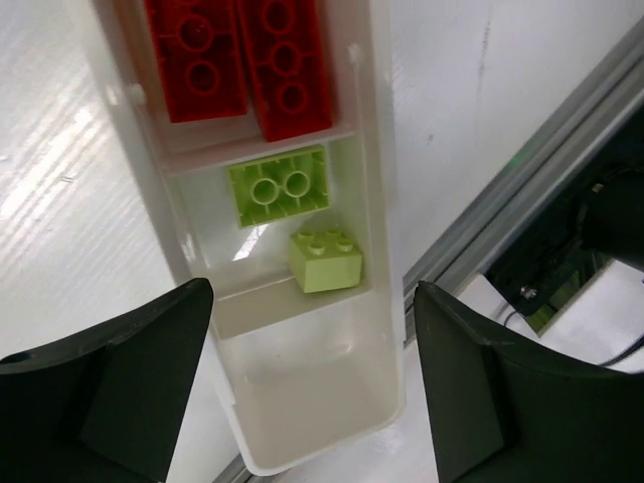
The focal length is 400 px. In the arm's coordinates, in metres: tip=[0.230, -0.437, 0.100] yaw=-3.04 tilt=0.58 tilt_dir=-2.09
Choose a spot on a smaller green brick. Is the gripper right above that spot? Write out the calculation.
Smaller green brick: at (325, 259)
Spot straight below the gripper: (261, 221)
Gap right in the picture ≈ 0.026 m
Gap up in the picture ≈ -0.013 m
Picture right, in the arm's axes = (cos(yaw), sin(yaw)) = (cos(-3.04), sin(-3.04)) = (-0.995, -0.101)
Picture up, in the arm's axes = (-sin(yaw), cos(yaw)) = (0.101, -0.995)
Move = gap right × picture right + gap up × picture up = 0.026 × (-0.995, -0.101) + (-0.013) × (0.101, -0.995) = (-0.027, 0.010) m
Target = tip + move = (0.230, -0.437) + (-0.027, 0.010) = (0.203, -0.427) m
Distance to move = √((-0.027)² + 0.010²) = 0.029 m
Lined up (within 0.02 m)? 0.029 ≥ 0.02, so no
